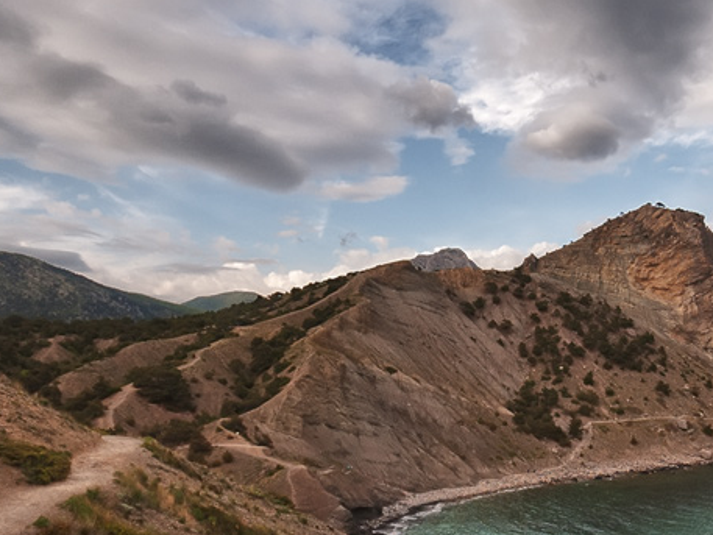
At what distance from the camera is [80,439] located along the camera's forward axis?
90.3ft

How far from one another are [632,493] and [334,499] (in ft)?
95.1

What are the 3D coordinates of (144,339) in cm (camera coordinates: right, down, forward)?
(-2168, 904, 7006)

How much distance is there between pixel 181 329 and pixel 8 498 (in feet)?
199

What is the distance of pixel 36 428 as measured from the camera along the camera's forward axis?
25.8m

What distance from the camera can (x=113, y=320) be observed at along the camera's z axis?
8684 cm

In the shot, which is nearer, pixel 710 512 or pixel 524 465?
pixel 710 512

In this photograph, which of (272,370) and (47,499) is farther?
(272,370)

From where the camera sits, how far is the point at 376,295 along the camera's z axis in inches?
2881

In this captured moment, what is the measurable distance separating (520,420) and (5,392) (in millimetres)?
49092

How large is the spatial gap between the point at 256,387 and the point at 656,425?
163 ft

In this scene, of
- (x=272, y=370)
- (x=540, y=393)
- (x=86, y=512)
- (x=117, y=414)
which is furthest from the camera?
(x=540, y=393)

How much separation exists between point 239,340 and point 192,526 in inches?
1795

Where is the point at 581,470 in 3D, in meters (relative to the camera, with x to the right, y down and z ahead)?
(24.03, 21.87, 56.50)

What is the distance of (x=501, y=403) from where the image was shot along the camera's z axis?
220 feet

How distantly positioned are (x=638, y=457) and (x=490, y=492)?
80.2 ft

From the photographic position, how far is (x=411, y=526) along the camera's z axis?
4023 centimetres

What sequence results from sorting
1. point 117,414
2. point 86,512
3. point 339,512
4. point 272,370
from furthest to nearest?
point 272,370 → point 117,414 → point 339,512 → point 86,512

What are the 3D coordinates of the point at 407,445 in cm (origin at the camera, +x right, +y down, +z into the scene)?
(506, 1677, 5228)

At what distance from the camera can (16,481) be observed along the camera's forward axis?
742 inches

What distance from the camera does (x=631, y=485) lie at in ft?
167

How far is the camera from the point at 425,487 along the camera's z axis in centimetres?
4943

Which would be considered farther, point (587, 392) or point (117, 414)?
point (587, 392)
